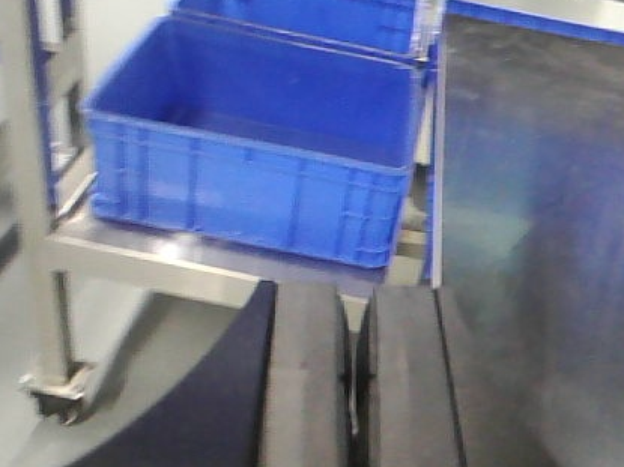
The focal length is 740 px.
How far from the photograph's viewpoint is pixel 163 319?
1526 millimetres

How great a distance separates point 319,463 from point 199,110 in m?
1.219

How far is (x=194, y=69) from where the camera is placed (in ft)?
3.955

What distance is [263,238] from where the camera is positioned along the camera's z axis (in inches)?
38.56

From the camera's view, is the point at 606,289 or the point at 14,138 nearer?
the point at 606,289

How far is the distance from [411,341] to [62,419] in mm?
1331

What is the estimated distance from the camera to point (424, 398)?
0.304 ft

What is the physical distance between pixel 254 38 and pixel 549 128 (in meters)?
0.717

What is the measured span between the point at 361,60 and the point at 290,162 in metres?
0.347

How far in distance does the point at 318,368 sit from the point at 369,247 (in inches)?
34.51

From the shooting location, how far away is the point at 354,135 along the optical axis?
1285 millimetres

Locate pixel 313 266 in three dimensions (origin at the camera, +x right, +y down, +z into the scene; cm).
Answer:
(0.2, 4.3, 98.8)

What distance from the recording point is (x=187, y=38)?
1.159 metres

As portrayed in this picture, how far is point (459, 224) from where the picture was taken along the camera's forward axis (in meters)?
0.433

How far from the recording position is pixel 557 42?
663 mm

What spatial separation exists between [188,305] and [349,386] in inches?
58.52

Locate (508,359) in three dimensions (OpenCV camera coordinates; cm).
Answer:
(9.6, 6.1, 36.6)

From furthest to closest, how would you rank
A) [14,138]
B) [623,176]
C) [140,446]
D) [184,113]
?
[184,113] > [14,138] > [623,176] > [140,446]

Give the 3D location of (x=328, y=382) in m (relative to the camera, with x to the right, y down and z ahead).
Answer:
(0.002, 0.019, 0.097)

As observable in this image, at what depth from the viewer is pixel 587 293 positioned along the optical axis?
1.330 feet

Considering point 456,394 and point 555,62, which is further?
point 555,62

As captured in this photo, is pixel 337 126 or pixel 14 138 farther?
pixel 337 126

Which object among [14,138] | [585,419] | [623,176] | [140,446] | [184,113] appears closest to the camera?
[140,446]
